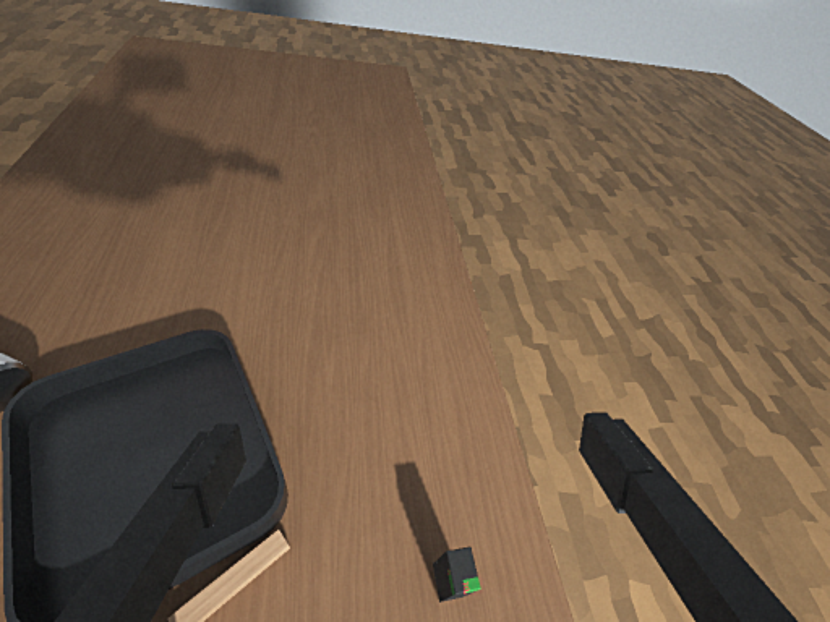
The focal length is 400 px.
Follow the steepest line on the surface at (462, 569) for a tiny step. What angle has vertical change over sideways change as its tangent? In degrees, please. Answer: 0
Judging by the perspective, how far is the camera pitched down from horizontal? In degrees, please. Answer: 49
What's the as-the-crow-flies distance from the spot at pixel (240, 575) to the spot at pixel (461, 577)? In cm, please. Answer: 17.4
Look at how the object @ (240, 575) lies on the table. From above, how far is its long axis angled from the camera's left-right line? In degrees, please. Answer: 42
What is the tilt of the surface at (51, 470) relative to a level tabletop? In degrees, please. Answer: 0
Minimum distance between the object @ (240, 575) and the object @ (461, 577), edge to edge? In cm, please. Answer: 12.4
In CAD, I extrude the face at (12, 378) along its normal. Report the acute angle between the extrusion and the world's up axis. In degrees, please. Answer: 90
